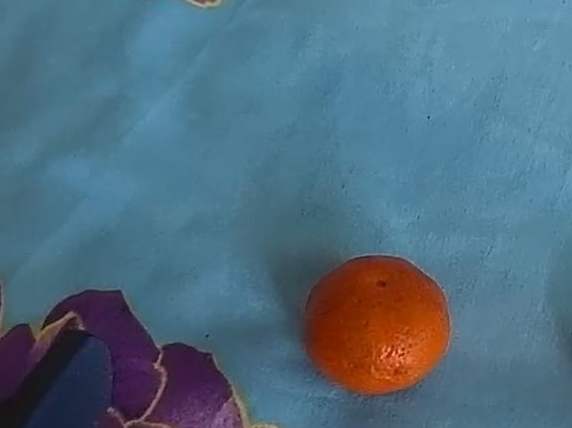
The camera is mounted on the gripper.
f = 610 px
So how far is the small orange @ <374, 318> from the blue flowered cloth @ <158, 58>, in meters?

0.117m

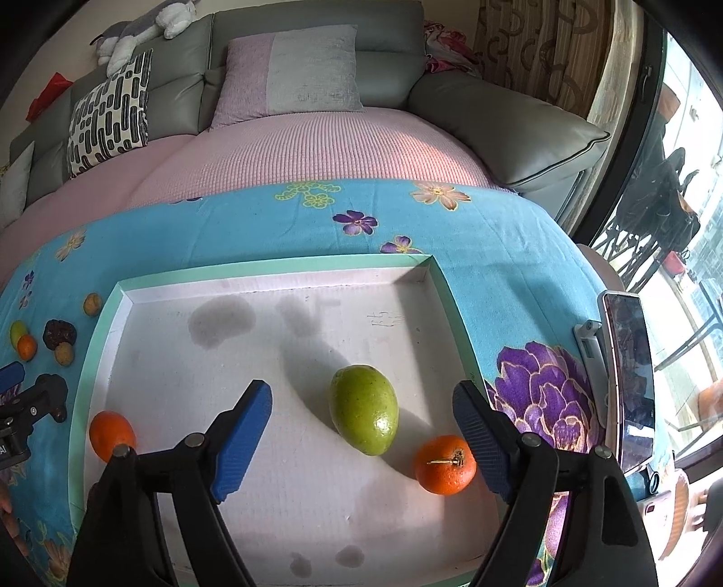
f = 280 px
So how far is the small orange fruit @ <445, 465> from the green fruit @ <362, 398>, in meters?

0.057m

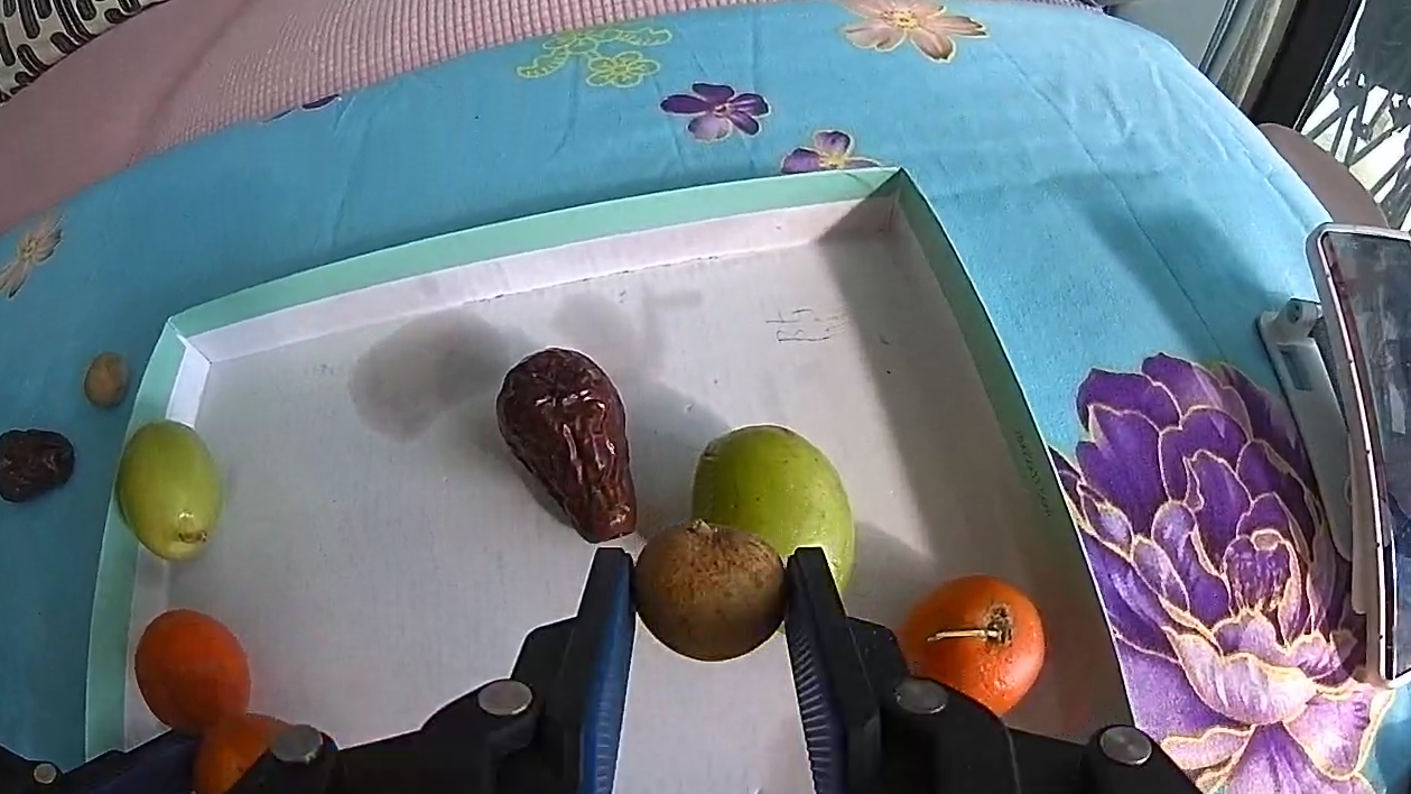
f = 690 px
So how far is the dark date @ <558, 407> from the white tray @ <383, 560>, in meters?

0.074m

